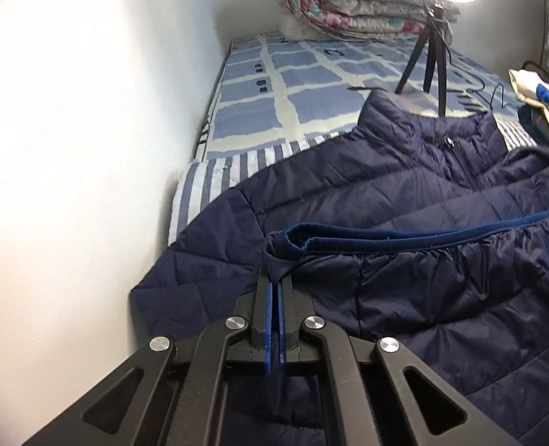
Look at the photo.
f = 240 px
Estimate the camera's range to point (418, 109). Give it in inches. 13.1
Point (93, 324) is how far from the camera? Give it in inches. 4.9
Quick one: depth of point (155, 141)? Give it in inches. 10.1
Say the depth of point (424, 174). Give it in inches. 8.1
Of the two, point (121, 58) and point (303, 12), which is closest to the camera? point (121, 58)
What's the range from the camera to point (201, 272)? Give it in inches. 7.3
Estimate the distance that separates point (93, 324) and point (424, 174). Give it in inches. 12.5
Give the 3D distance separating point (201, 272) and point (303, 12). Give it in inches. 33.2
